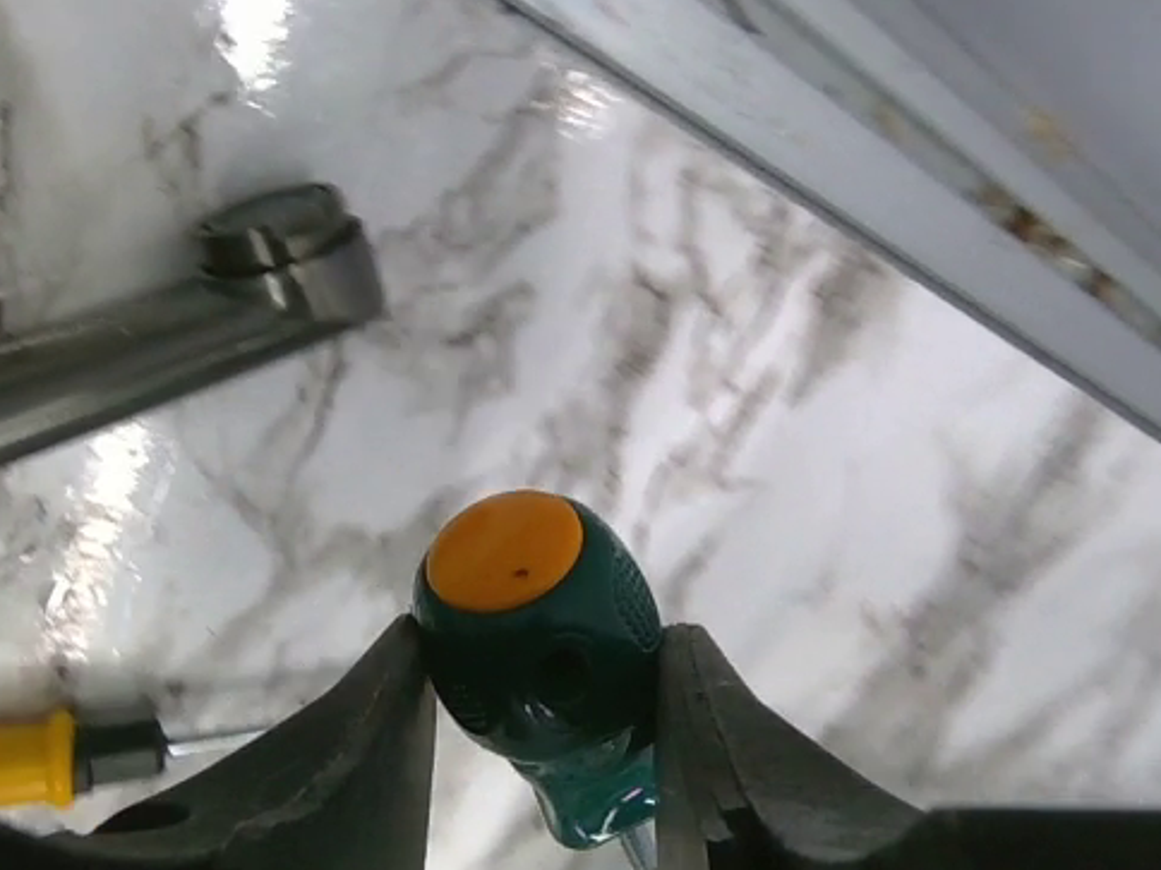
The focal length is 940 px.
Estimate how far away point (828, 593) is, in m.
0.28
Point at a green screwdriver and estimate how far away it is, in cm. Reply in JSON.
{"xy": [531, 602], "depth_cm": 12.5}
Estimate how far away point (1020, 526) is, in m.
0.31
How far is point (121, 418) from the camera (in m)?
0.14
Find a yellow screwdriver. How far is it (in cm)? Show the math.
Location: (56, 758)
Opposite edges: (44, 717), (44, 801)
Size in the image = 801 - 717 = 84 px
Real size ~ 1.6 cm
Depth = focal length * real size / size in the image = 940 * 1.6 / 84 = 17.9 cm
